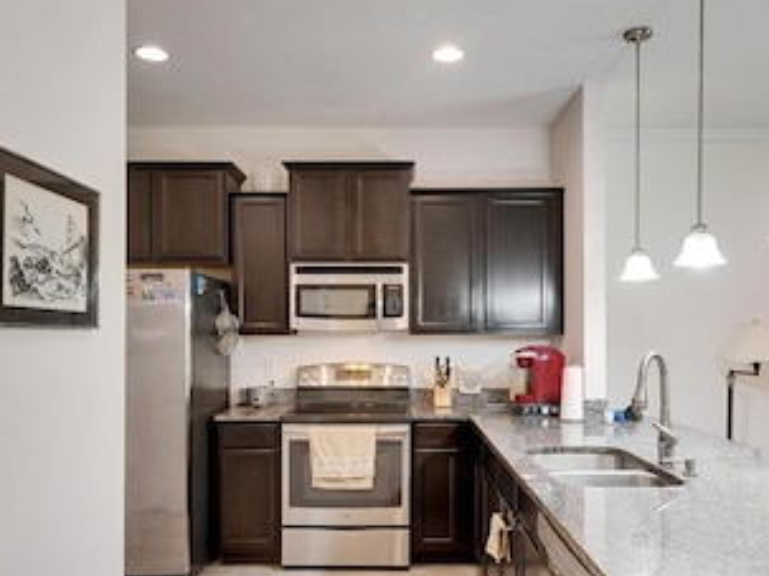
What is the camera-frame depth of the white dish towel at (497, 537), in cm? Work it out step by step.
Edge pixels: (499, 512), (495, 562)
True size across the line of sight: about 20.1 cm
Size in pixels = sqrt((499 - 495)^2 + (562 - 512)^2) = 50 px
Focal length: about 670 px
Distance = focal length * true size / size in pixels = 670 * 20.1 / 50 = 269.3 cm
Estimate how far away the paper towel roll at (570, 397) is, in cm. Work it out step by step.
Edge pixels: (574, 364), (572, 422)
True size across the line of sight: about 30.8 cm
Size in pixels = sqrt((574 - 572)^2 + (422 - 364)^2) = 58 px
Distance = focal length * true size / size in pixels = 670 * 30.8 / 58 = 355.8 cm
